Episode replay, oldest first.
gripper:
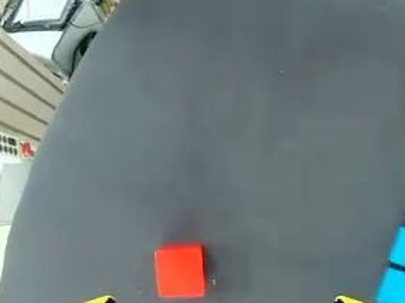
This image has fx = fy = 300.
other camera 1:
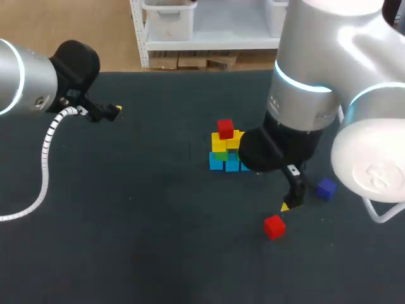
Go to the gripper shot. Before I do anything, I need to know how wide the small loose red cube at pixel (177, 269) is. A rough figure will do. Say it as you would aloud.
Thirty-two millimetres.
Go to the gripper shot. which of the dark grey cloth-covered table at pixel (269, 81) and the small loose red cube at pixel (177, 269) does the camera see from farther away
The dark grey cloth-covered table.
